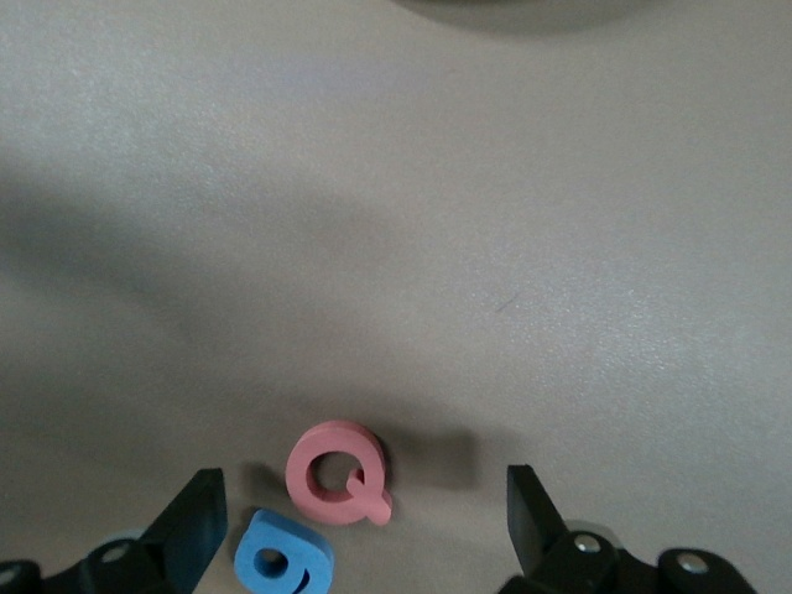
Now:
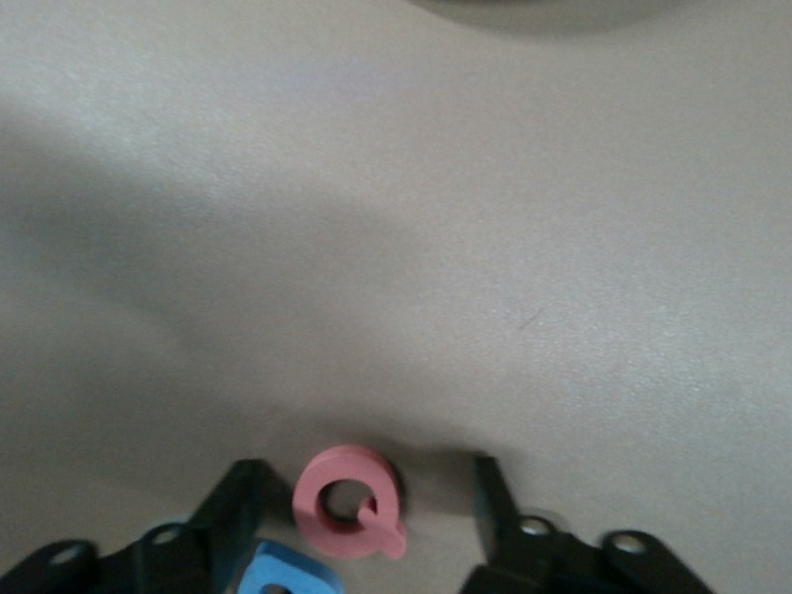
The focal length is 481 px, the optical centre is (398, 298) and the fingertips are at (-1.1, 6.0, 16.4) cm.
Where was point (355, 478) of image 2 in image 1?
[344, 450]
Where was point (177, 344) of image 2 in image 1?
[176, 326]
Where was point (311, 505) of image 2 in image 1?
[302, 475]
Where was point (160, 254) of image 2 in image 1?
[160, 242]
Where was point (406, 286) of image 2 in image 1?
[391, 271]
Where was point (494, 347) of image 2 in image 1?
[473, 328]
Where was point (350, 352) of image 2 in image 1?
[339, 333]
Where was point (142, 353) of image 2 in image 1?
[143, 335]
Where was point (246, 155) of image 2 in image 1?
[240, 148]
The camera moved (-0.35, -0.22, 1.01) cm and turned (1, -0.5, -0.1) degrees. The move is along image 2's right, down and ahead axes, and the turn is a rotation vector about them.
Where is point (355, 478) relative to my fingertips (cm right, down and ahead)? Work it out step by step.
In image 1: (344, 450)
Lens distortion: small
With the camera's turn undone = (344, 450) rotated by (-1, 0.5, 0.1) degrees = (348, 459)
Parallax in y = 459 - 478 = -19 px
Pixels from centre = 459 - 298 = 161 px
Depth = (focal length * move down - pixels from centre * move ahead) / parallax = (481 * (-0.22) - 161 * 1.01) / (-19) = (-105.82 - 162.61) / (-19) = -268.43 / (-19) = 14.1 cm
Right of the camera = (x - centre x) * depth / focal length = (355 - 398) * 14.1 / 481 = -1.3 cm
Down from the camera = (y - centre y) * depth / focal length = (478 - 298) * 14.1 / 481 = 5.3 cm
Offset = (right, down, depth) - fingertips = (-1.3, 5.3, 14.1) - (-1.1, 6.0, 16.4) = (-0.2, -0.7, -2.3) cm
Between the fingers? yes
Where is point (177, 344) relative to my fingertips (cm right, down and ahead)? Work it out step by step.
In image 1: (176, 326)
Lens distortion: small
With the camera's turn undone = (176, 326) rotated by (-1, 0.5, 0.1) degrees = (181, 334)
Parallax in y = 334 - 344 = -10 px
Pixels from centre = 334 - 298 = 36 px
Depth = (focal length * move down - pixels from centre * move ahead) / parallax = (481 * (-0.22) - 36 * 1.01) / (-10) = (-105.82 - 36.36) / (-10) = -142.18 / (-10) = 14.2 cm
Right of the camera = (x - centre x) * depth / focal length = (177 - 398) * 14.2 / 481 = -6.5 cm
Down from the camera = (y - centre y) * depth / focal length = (344 - 298) * 14.2 / 481 = 1.4 cm
Offset = (right, down, depth) - fingertips = (-6.5, 1.4, 14.2) - (-1.1, 6.0, 16.4) = (-5.4, -4.6, -2.2) cm
Between the fingers? no
